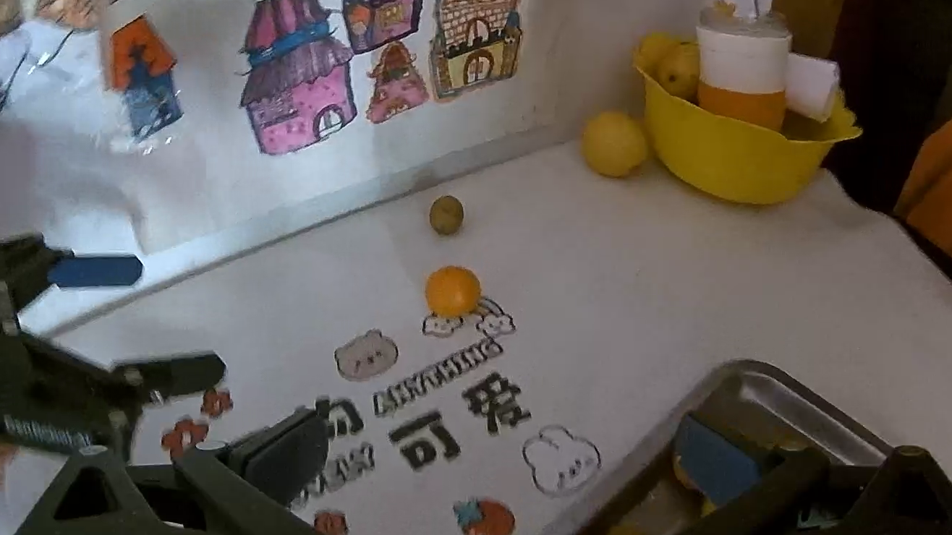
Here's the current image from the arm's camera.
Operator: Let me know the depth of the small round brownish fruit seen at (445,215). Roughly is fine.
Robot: about 40cm
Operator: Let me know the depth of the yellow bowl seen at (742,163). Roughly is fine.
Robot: about 40cm
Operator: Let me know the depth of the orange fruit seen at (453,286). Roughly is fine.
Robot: about 34cm
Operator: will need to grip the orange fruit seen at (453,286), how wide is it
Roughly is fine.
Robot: about 3cm
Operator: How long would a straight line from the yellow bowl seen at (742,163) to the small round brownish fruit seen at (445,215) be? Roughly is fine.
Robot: about 24cm
